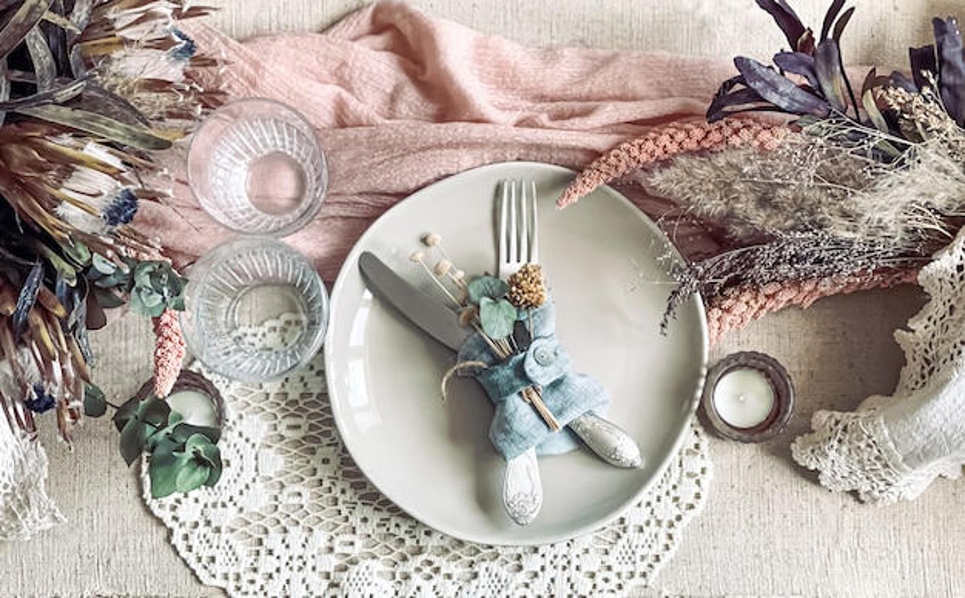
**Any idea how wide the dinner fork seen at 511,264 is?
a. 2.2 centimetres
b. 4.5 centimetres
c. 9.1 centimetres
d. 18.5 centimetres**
a.

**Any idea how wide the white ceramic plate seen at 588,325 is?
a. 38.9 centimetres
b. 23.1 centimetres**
b.

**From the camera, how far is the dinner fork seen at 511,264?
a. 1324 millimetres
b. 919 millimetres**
b.

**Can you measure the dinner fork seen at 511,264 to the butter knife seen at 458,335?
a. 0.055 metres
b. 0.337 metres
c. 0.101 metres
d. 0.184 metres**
a.

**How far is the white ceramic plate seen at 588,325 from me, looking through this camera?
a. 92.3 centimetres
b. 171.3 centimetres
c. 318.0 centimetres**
a.

